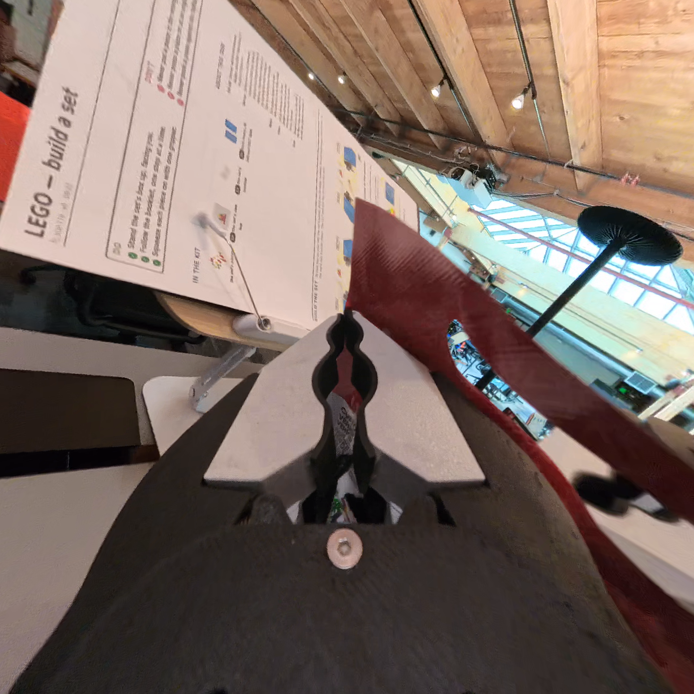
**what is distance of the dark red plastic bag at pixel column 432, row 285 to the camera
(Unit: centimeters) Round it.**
10 cm

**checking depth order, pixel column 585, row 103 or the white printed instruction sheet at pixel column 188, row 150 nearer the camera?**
the white printed instruction sheet at pixel column 188, row 150

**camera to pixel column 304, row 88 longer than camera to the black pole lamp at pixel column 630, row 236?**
no

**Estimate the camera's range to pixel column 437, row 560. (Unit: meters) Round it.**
0.05 m

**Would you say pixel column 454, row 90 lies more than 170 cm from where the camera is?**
yes

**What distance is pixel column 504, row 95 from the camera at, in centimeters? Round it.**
342 cm

